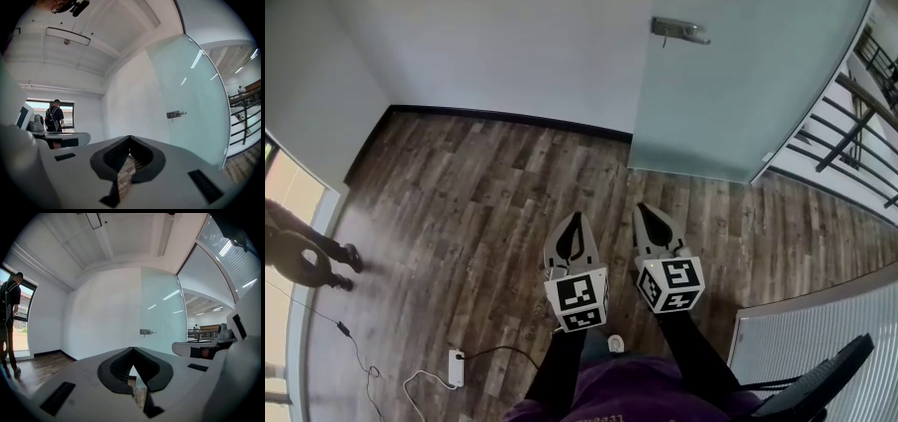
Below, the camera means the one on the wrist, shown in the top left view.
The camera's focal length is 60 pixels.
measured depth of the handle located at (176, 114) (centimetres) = 65.2
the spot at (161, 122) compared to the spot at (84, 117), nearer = spot at (161, 122)
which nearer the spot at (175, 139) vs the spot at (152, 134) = spot at (175, 139)
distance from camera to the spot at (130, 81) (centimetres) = 138.4
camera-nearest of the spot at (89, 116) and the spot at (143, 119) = spot at (143, 119)
